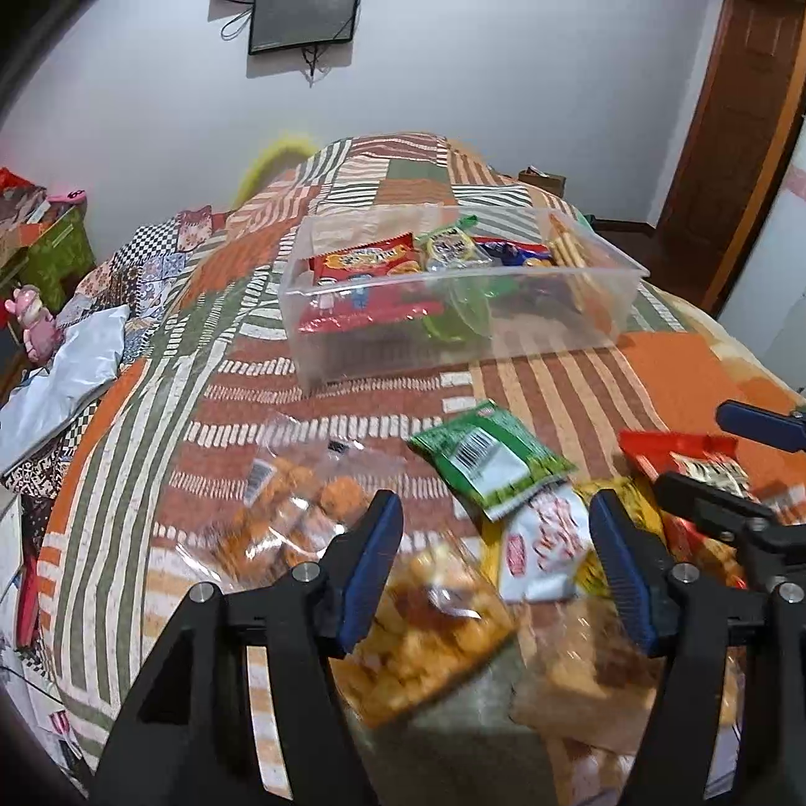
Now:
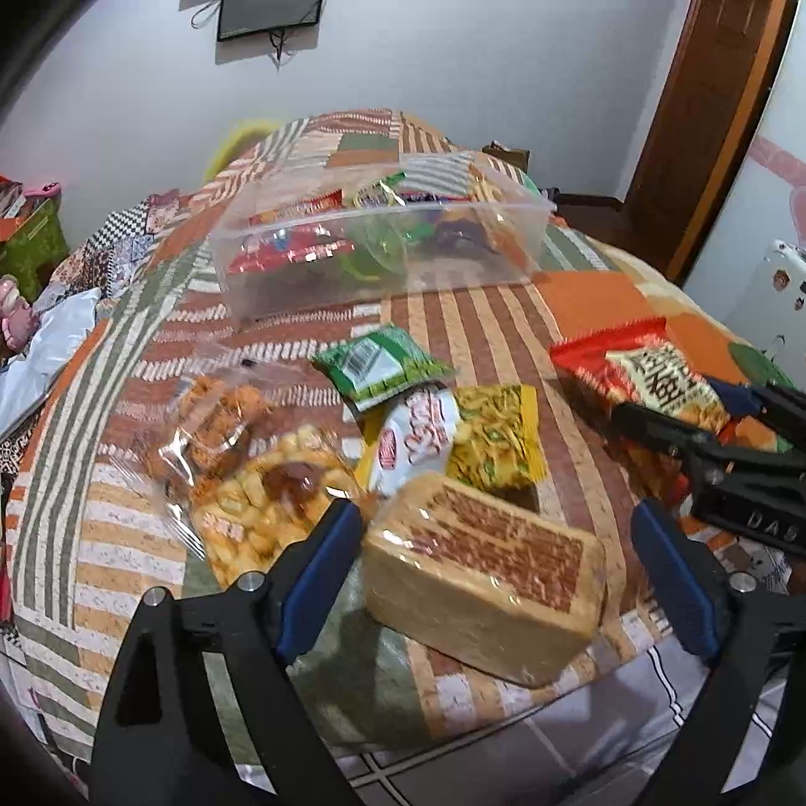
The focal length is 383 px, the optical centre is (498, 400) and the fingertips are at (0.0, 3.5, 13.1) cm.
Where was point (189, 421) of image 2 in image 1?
[278, 519]
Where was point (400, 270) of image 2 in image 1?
[487, 333]
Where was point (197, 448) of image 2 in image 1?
[292, 552]
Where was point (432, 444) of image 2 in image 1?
[565, 551]
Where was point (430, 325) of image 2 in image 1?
[530, 401]
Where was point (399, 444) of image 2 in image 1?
[528, 549]
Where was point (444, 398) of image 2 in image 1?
[570, 499]
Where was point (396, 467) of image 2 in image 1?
[526, 573]
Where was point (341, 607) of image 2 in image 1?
[476, 711]
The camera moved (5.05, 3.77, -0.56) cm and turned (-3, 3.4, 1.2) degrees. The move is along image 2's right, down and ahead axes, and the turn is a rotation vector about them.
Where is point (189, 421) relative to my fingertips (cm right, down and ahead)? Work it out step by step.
In image 1: (278, 519)
Lens distortion: too large to triangulate
Depth by eye ≈ 14.7 cm
Right of the camera ≈ -15.7 cm
Down from the camera ≈ 1.1 cm
From the fingertips = (right, down, depth) − fingertips = (-15.7, 1.1, 14.7) − (0.0, 3.5, 13.1) = (-15.7, -2.4, 1.6) cm
Would closing now pinch that exact spot? no
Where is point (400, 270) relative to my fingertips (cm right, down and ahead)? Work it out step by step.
In image 1: (487, 333)
Lens distortion: too large to triangulate
Depth by eye ≈ 26.2 cm
Right of the camera ≈ -7.2 cm
Down from the camera ≈ -9.5 cm
From the fingertips = (right, down, depth) − fingertips = (-7.2, -9.5, 26.2) − (0.0, 3.5, 13.1) = (-7.2, -13.0, 13.1) cm
Would closing now pinch that exact spot? no
